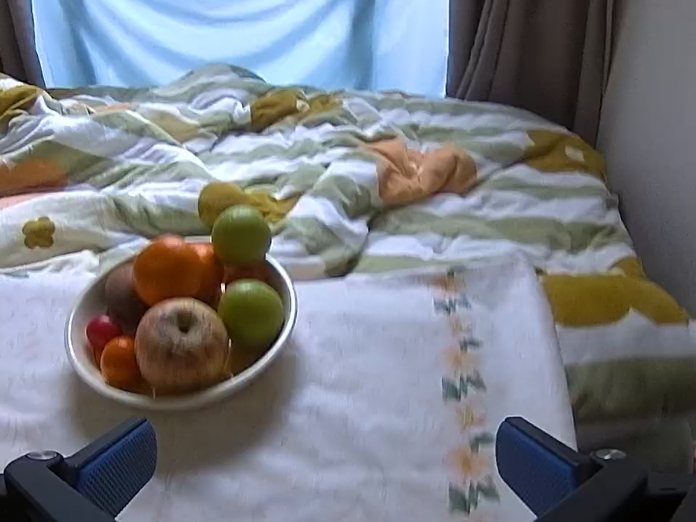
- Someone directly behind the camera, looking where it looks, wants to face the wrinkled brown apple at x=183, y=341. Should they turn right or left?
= left
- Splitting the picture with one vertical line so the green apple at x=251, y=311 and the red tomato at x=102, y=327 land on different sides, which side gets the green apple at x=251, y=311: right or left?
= right
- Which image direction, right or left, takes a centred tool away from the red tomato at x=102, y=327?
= right
